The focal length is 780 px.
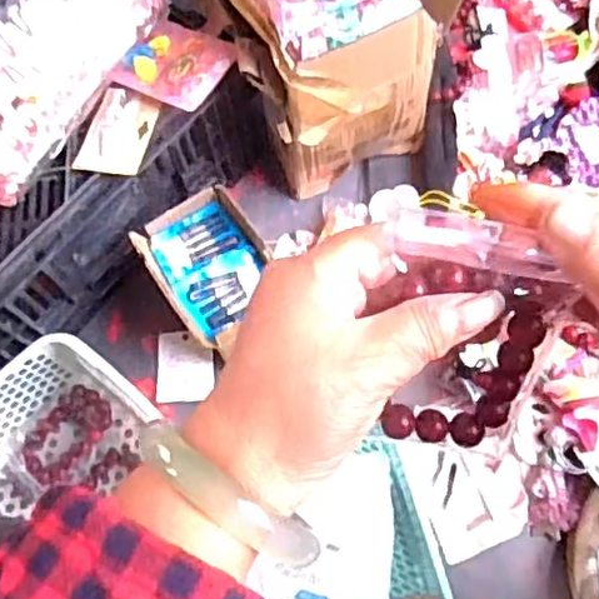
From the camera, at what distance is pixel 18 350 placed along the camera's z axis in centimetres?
72.2

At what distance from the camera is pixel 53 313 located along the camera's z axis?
74.9 centimetres

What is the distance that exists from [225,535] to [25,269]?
47.1 centimetres

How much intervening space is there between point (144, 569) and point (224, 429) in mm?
48

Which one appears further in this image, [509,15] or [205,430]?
[509,15]

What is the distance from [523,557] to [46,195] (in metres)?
0.543

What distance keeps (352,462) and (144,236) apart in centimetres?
28.2

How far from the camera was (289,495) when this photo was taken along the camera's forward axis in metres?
0.262

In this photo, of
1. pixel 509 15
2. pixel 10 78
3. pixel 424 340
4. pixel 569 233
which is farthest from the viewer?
pixel 509 15

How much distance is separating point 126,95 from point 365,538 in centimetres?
45.1

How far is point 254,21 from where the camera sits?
2.004 ft

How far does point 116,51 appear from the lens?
0.659 m

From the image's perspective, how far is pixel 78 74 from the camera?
64.1 cm

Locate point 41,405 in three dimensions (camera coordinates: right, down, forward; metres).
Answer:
(-0.250, 0.102, 0.779)

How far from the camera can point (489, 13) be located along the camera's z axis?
3.002ft

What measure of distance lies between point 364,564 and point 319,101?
407 mm

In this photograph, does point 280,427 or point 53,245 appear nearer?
point 280,427

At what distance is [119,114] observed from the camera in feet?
2.279

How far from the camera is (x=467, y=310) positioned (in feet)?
0.893

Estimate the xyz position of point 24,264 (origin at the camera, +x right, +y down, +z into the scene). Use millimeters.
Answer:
(-231, -30, 664)

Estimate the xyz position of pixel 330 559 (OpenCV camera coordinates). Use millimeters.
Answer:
(27, 217, 669)

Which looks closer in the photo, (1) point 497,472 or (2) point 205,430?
(2) point 205,430

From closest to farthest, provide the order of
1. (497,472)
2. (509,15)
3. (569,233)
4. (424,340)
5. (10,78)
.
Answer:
(569,233) < (424,340) < (10,78) < (497,472) < (509,15)
